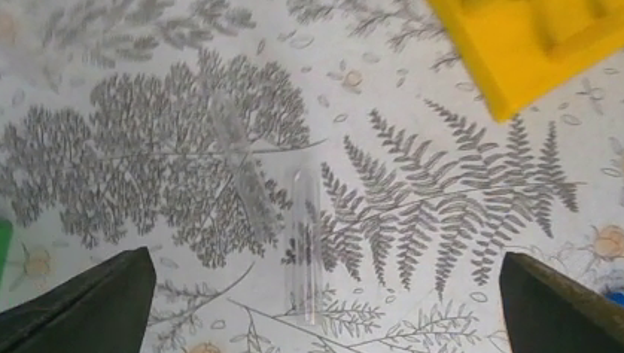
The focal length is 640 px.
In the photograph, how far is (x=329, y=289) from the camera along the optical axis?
32.0 cm

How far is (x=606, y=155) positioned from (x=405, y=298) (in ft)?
0.432

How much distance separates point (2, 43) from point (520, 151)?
0.871 ft

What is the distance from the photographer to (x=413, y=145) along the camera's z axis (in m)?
0.327

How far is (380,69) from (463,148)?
0.194ft

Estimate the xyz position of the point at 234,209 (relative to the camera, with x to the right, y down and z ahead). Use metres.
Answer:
(-0.038, 0.016, 0.319)

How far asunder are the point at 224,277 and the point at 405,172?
0.346 ft

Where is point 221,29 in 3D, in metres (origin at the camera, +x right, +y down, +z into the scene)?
(-0.045, -0.074, 0.325)

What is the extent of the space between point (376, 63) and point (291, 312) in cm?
13.3

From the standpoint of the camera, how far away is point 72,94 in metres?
0.318

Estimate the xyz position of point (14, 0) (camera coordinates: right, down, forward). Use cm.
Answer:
(-14.6, -8.6, 31.9)

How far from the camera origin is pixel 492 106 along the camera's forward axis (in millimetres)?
327

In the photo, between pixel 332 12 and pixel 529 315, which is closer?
pixel 529 315

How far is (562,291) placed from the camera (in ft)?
0.367

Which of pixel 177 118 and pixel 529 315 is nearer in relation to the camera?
pixel 529 315

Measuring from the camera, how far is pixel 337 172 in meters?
0.324

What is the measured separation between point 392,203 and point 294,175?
2.04 inches

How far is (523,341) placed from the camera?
0.131m

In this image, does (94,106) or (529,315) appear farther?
(94,106)

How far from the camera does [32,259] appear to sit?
0.312 metres

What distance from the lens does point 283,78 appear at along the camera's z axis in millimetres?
325
